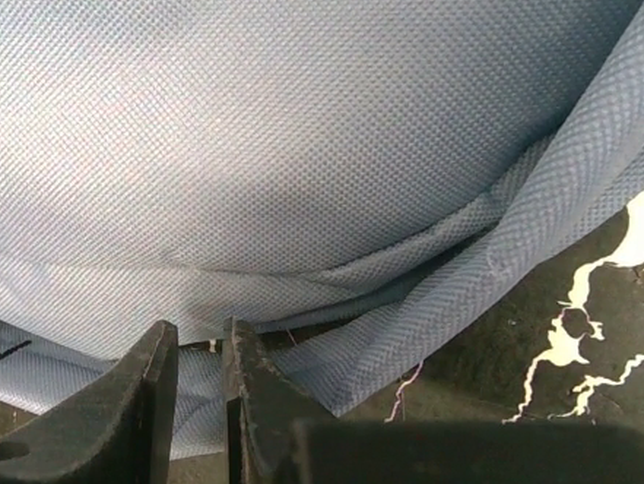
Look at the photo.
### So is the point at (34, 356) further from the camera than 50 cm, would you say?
No.

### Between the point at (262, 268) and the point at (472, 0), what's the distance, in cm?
7.0

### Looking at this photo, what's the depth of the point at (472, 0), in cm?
11.4

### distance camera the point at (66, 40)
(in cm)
12.5

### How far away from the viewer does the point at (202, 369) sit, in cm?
16.9

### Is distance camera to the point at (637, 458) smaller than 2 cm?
No.

